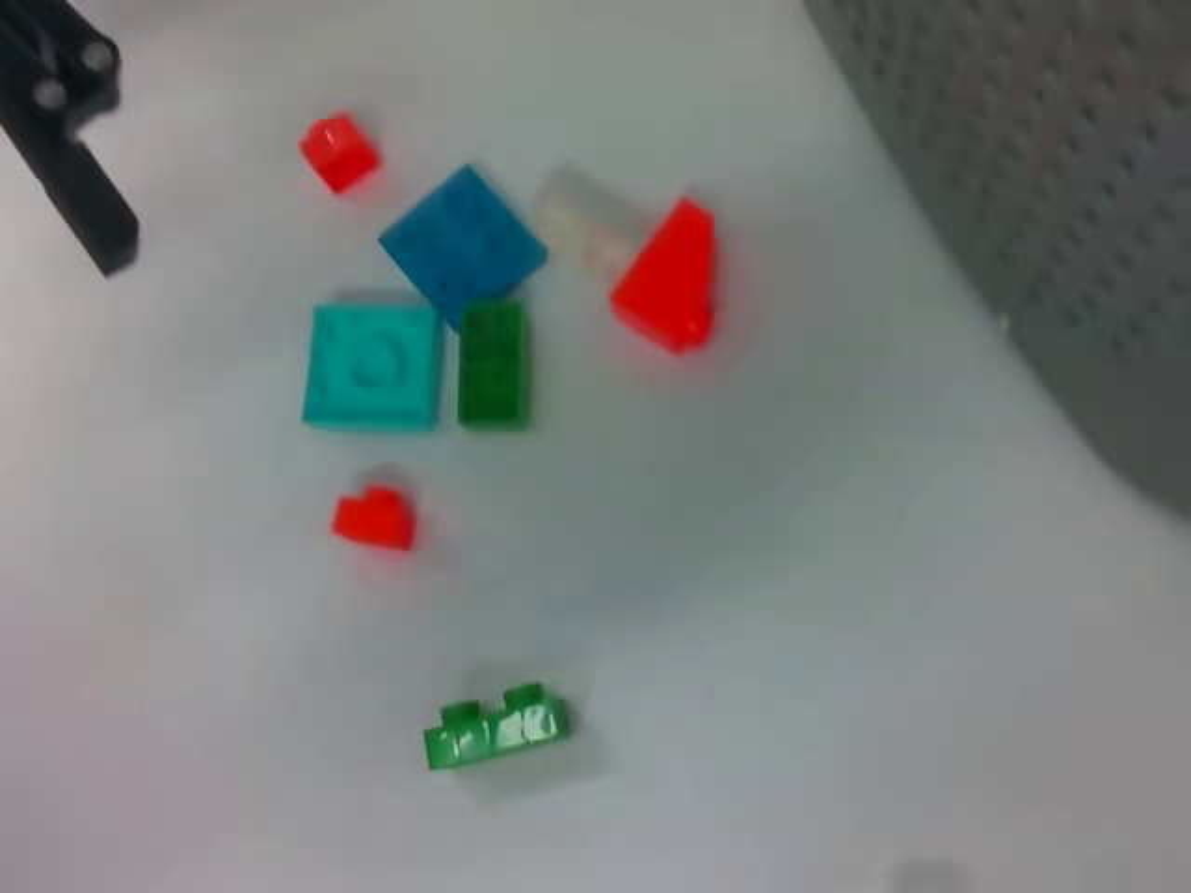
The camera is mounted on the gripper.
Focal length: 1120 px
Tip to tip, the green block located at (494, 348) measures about 33 mm.
